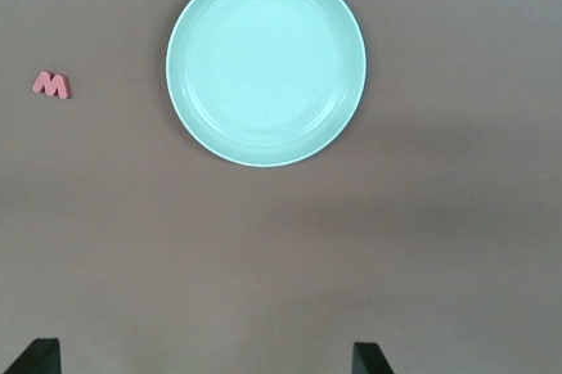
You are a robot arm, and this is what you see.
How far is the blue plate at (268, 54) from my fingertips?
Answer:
Around 387 millimeters, I'd say.
